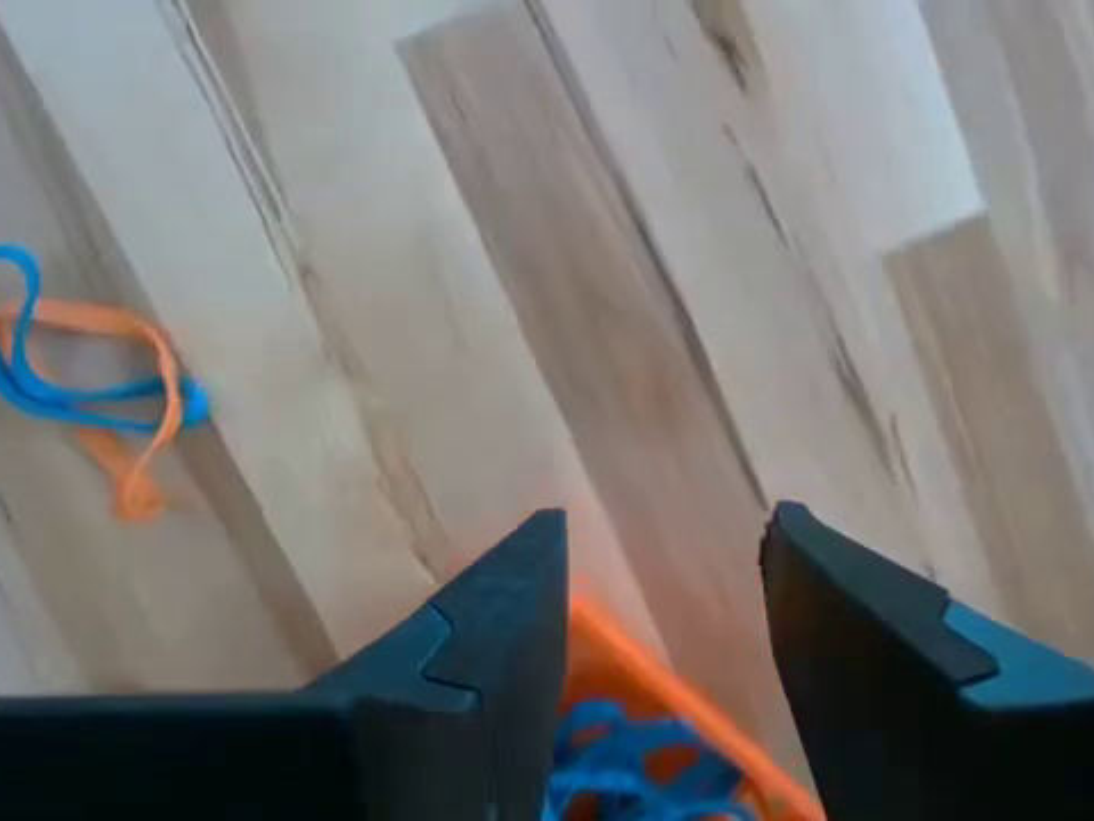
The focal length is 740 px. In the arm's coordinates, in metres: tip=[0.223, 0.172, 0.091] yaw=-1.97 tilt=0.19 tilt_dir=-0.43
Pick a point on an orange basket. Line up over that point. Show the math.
Orange basket: pixel (625, 671)
Where the gripper would land: (642, 417)
Offset right in the picture ≈ -0.004 m
Offset up in the picture ≈ -0.073 m
Picture right, in the arm's axes = (cos(yaw), sin(yaw)) = (cos(-1.97), sin(-1.97)) = (-0.389, -0.921)
Picture up, in the arm's axes = (-sin(yaw), cos(yaw)) = (0.921, -0.389)
Move = offset right · picture right + offset up · picture up = -0.004 · (-0.389, -0.921) + (-0.073) · (0.921, -0.389) = (-0.066, 0.032) m
New position = tip + move = (0.223, 0.172) + (-0.066, 0.032) = (0.157, 0.204) m
Length of the move = √((-0.066)² + 0.032²) = 0.073 m
Lined up already (within 0.02 m)? 0.073 ≥ 0.02, so no
